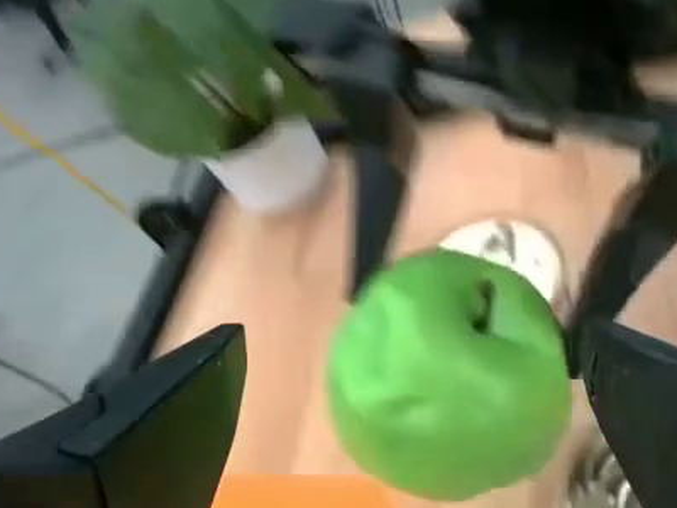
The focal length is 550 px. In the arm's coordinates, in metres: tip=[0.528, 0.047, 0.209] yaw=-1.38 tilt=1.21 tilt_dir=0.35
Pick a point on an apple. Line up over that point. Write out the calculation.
Apple: at (449, 375)
Spot straight below the gripper: (471, 442)
Gap right in the picture ≈ 0.000 m
Gap up in the picture ≈ 0.013 m
Picture right, in the arm's axes = (cos(yaw), sin(yaw)) = (cos(-1.38), sin(-1.38)) = (0.190, -0.982)
Picture up, in the arm's axes = (-sin(yaw), cos(yaw)) = (0.982, 0.190)
Move = gap right * picture right + gap up * picture up = 0.000 * (0.190, -0.982) + 0.013 * (0.982, 0.190) = (0.013, 0.002) m
Target = tip + move = (0.528, 0.047) + (0.013, 0.002) = (0.541, 0.049) m
Length of the move = sqrt(0.013^2 + 0.002^2) = 0.013 m
Lined up before moving (within 0.02 m)? 0.013 < 0.02, so yes
